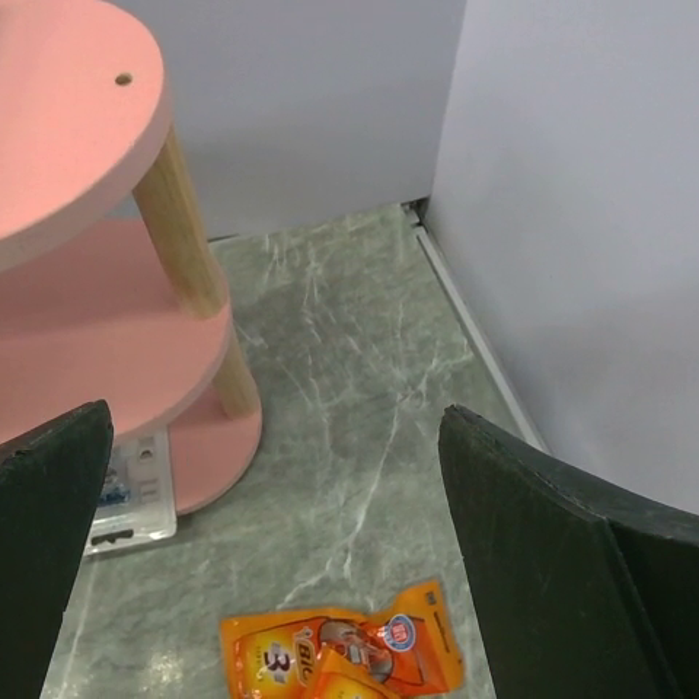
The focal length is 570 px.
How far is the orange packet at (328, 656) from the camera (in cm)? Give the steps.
True size: about 17.2 cm
Edges: (228, 675), (451, 634)
Size in pixels = sqrt((451 - 228)^2 + (675 - 634)^2) = 227 px
Distance = focal length * true size / size in pixels = 570 * 17.2 / 227 = 43.2 cm
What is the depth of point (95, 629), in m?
0.465
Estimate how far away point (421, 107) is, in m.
0.579
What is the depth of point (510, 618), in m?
0.100
